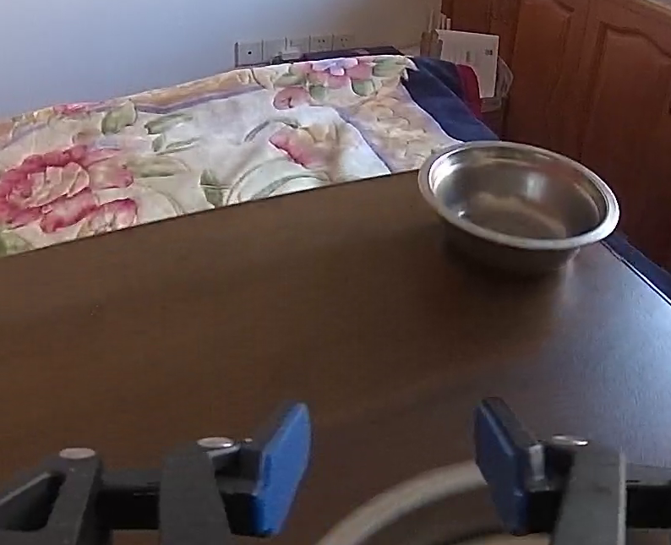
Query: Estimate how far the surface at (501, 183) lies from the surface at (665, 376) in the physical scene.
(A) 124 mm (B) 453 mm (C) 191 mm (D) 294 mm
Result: C
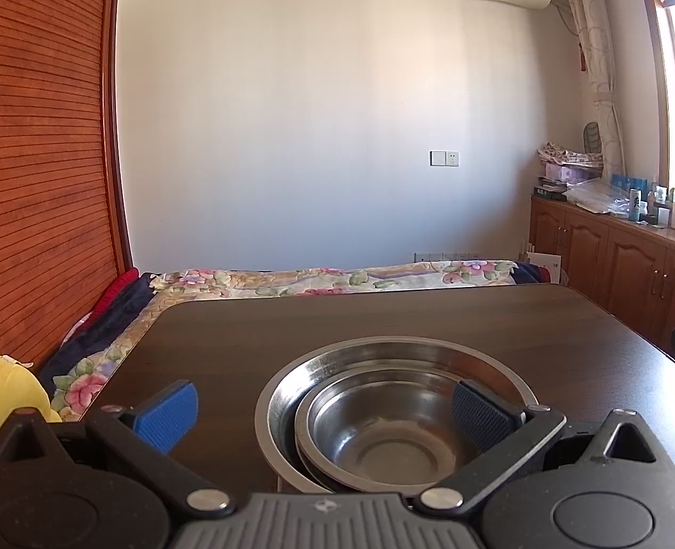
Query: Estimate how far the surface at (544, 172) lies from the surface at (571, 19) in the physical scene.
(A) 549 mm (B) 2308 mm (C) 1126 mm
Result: C
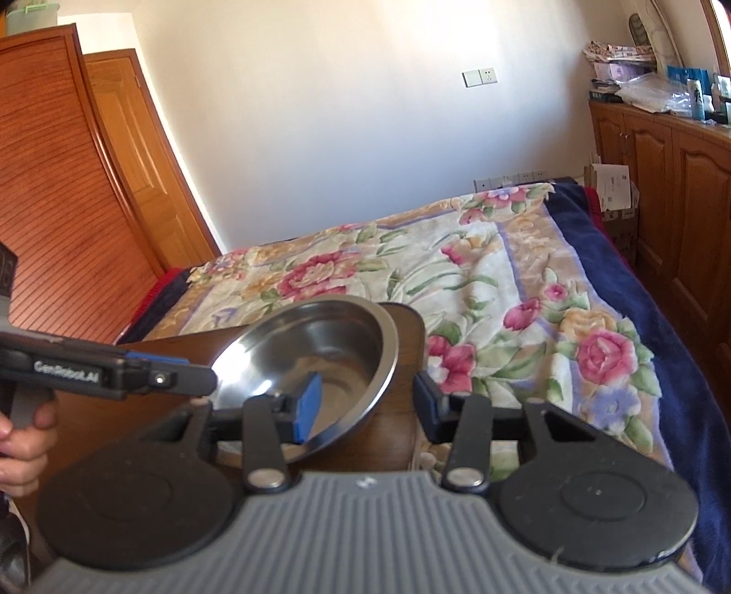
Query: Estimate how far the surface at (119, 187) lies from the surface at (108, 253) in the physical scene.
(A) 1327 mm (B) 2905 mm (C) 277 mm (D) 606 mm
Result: C
